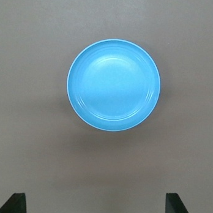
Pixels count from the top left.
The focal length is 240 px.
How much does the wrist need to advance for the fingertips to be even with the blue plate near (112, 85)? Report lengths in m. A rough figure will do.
0.36 m.

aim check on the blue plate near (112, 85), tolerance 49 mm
No.

